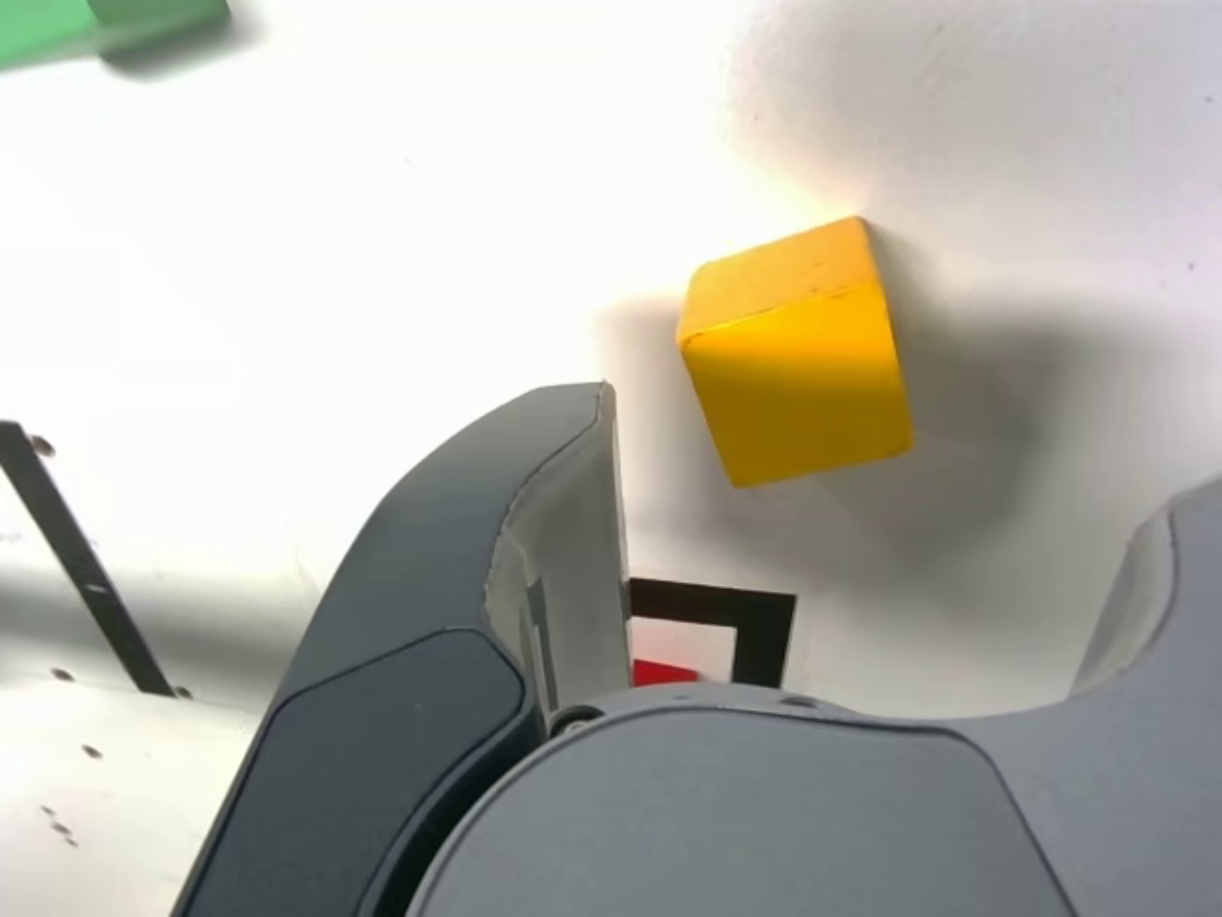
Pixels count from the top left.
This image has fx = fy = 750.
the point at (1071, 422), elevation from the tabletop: 0cm.
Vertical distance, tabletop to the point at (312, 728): 14cm.
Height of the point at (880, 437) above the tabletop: 4cm.
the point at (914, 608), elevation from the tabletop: 0cm.
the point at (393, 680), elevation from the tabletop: 14cm.
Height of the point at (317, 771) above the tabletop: 15cm.
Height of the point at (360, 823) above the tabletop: 15cm.
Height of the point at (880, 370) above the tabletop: 4cm.
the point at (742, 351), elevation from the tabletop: 4cm.
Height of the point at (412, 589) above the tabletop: 12cm.
